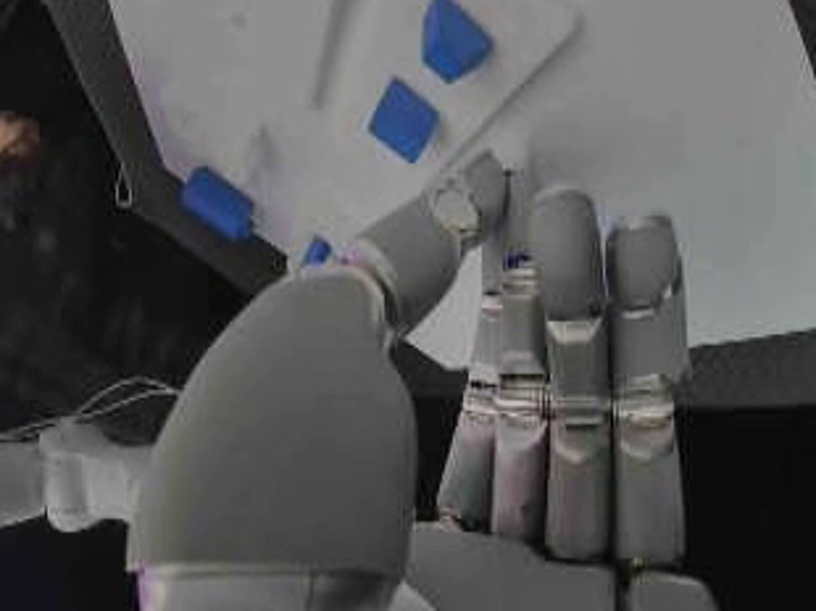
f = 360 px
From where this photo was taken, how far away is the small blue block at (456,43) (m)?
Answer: 0.093
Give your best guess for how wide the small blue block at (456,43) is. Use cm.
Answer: 1.9
